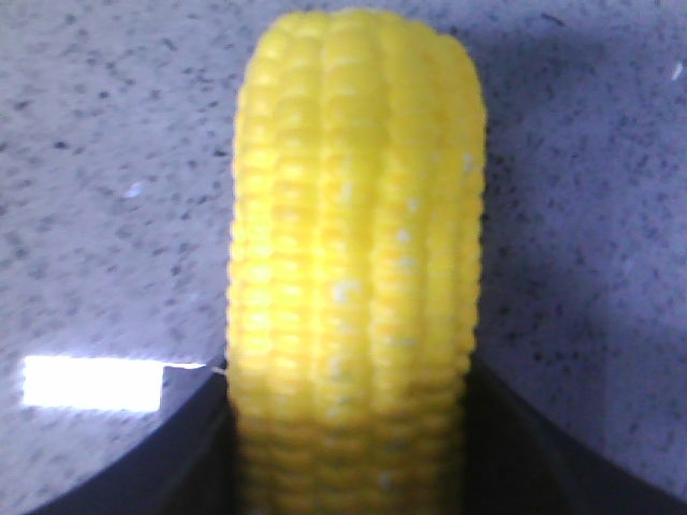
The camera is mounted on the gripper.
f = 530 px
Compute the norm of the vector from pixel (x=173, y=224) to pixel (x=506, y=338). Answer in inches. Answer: 3.6
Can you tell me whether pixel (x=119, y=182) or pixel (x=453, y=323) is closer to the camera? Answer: pixel (x=453, y=323)
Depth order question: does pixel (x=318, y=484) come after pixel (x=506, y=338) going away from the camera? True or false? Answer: false
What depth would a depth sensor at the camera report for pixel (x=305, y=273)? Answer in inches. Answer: 3.3
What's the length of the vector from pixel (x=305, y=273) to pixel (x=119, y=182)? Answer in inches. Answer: 3.0
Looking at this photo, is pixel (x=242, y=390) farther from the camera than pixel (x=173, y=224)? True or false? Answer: false
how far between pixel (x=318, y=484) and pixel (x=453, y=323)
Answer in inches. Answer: 1.3
